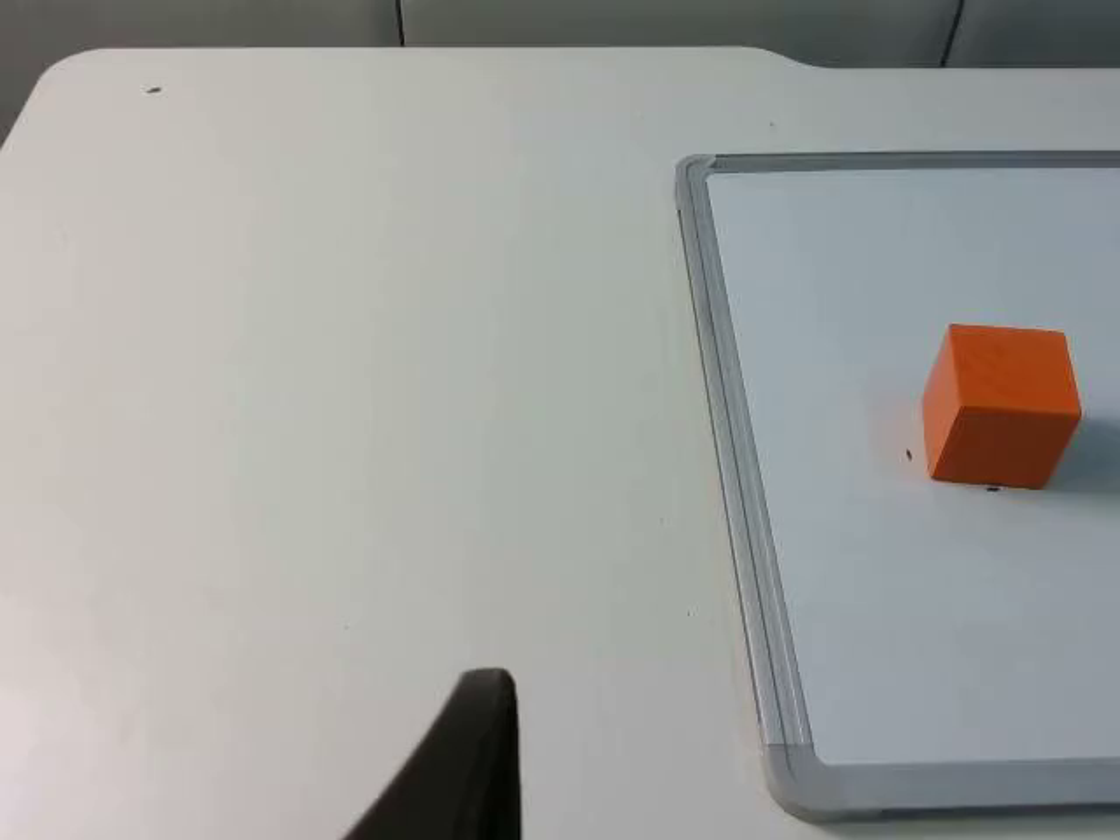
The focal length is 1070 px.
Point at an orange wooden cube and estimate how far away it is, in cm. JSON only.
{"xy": [1000, 405], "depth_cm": 43.5}
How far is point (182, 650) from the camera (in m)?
0.426
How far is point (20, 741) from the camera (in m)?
0.400
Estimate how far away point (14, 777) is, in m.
0.391
